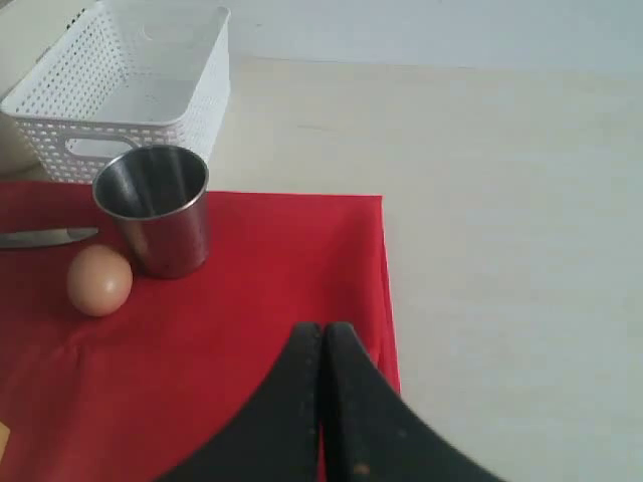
**Need depth of point 419,220 from the camera.
[A] 20.9 centimetres [B] 43.6 centimetres [C] 10.0 centimetres**
B

**camera to the egg at 98,282 distance pls
[A] 33.8 centimetres [B] 18.1 centimetres [C] 63.1 centimetres**
A

**How far back from the lens is the white basket at 126,81?
[A] 57.1 centimetres [B] 300.5 centimetres [C] 99.3 centimetres [D] 172.7 centimetres**
A

**How far from the white basket at 126,81 is the egg at 98,282?
[A] 17.7 centimetres [B] 56.5 centimetres [C] 31.6 centimetres**
C

**quick check: point 577,239 or point 51,394 closer to cam?
[A] point 51,394 [B] point 577,239**
A

**I need to know which of point 237,267 and point 264,449 is farther from the camera.
[A] point 237,267 [B] point 264,449**
A

**depth check: the red cloth at 252,291 beyond point 284,40?
[A] Yes [B] No**
B

